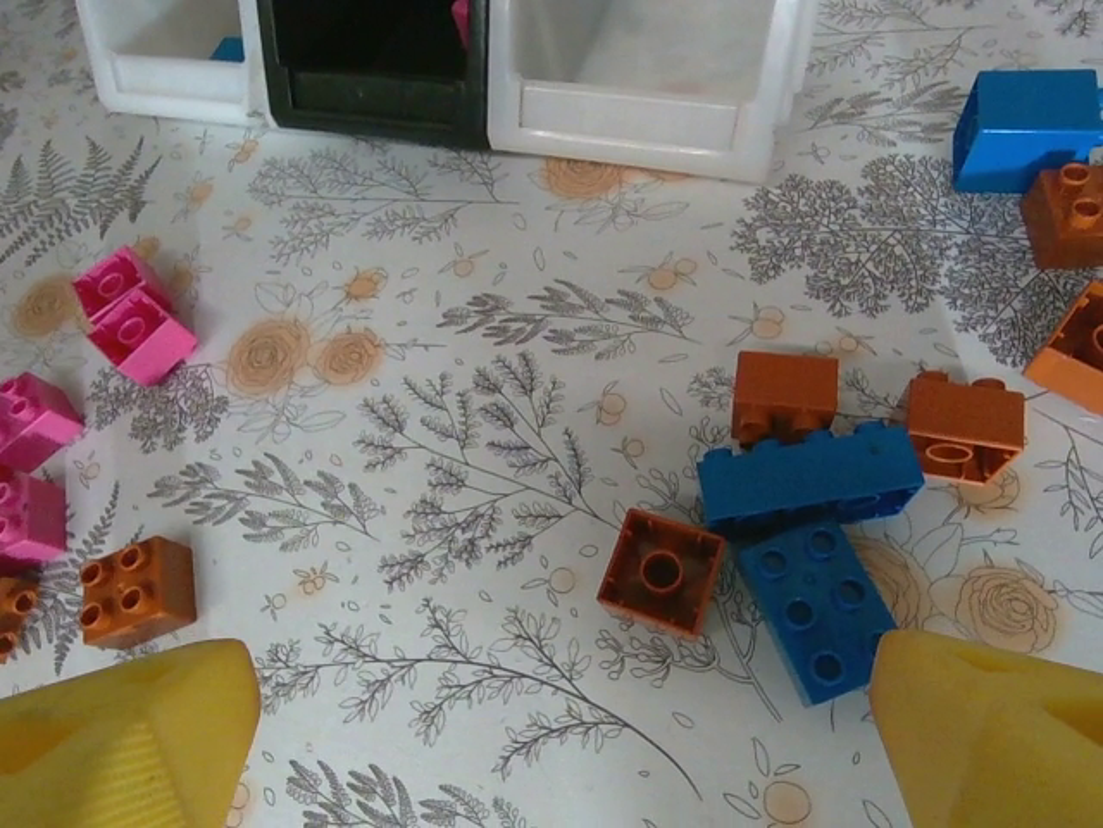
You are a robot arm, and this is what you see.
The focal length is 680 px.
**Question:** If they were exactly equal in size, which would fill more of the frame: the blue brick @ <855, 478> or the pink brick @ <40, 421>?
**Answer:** the blue brick

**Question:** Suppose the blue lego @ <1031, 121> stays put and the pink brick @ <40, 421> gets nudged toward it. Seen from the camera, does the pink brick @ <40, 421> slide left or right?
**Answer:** right

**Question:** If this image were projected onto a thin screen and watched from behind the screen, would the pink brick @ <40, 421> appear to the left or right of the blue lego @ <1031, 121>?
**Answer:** right

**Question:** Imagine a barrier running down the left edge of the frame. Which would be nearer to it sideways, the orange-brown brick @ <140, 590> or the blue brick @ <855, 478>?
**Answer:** the orange-brown brick

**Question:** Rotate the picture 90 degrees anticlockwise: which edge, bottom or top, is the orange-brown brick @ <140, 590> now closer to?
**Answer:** bottom

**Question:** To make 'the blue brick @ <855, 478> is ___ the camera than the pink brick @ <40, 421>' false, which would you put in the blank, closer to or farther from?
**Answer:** farther from

